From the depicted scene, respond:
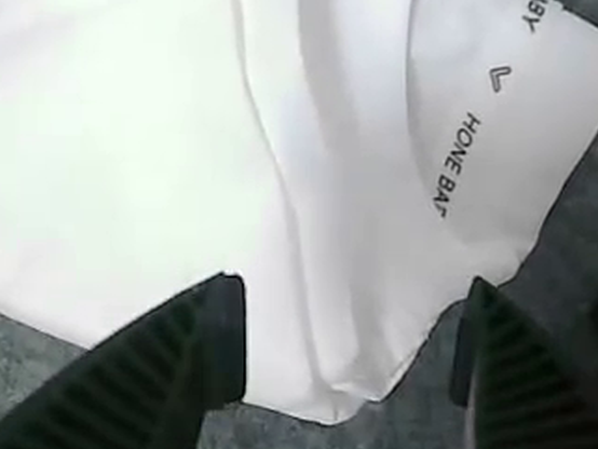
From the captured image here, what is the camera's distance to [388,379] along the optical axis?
20.0cm

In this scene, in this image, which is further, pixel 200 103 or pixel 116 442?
pixel 200 103

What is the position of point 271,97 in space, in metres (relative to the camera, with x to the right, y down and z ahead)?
(-0.006, -0.028, 0.182)

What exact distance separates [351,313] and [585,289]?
0.060 m

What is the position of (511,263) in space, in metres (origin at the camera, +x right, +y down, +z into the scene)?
(0.050, 0.009, 0.201)

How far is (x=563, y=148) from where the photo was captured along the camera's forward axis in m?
0.197

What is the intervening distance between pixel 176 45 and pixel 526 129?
82mm

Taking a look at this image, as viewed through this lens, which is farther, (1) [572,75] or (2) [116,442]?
(1) [572,75]

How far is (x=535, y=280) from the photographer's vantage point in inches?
8.12

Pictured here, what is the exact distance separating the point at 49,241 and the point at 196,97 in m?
0.046

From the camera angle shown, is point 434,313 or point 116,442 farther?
point 434,313

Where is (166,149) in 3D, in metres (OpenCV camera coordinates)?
(-0.029, -0.016, 0.185)

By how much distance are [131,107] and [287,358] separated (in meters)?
0.065

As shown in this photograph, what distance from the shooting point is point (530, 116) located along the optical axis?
0.193 m

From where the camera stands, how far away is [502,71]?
19.0 cm

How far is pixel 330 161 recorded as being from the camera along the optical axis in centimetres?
18.5

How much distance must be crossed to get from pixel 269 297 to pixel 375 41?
0.061 m

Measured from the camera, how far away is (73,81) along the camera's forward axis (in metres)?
0.181

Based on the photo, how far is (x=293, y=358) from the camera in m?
0.190

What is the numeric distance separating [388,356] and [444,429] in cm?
2.8

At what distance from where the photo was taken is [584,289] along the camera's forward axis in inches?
8.19
